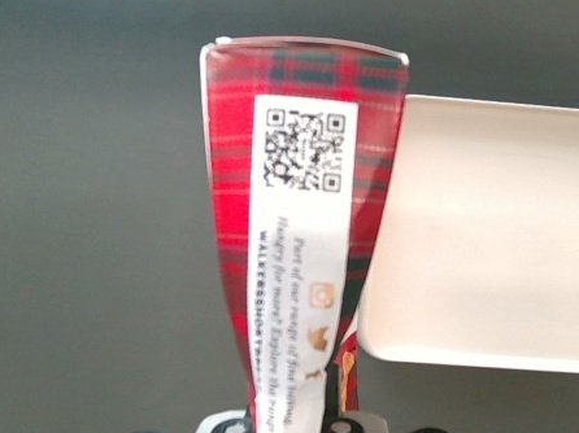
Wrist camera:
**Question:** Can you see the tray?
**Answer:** yes

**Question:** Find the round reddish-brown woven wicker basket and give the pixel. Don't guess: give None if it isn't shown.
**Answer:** None

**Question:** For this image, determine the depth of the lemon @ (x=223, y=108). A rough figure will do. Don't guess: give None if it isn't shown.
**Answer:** None

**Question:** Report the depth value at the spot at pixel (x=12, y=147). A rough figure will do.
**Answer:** About 21 inches from the camera.

